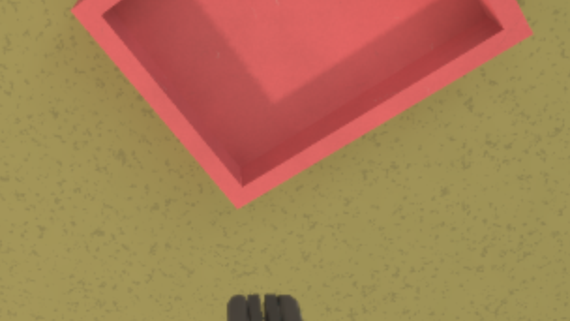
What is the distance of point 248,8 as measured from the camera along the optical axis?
17.2cm

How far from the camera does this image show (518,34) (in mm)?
173

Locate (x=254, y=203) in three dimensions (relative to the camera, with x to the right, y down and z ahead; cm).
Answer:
(-1.0, 1.4, 20.7)

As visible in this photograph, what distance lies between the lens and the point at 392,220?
0.708 ft

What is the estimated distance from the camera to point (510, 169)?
0.690 feet

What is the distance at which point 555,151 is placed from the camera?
20.8 cm

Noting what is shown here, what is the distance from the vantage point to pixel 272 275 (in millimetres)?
222

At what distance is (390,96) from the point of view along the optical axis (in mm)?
178

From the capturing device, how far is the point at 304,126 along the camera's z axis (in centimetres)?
19.2

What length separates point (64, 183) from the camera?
197mm

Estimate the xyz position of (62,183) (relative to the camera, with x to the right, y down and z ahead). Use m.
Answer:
(-0.071, 0.007, 0.196)

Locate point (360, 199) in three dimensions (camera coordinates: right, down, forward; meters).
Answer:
(0.024, 0.013, 0.211)
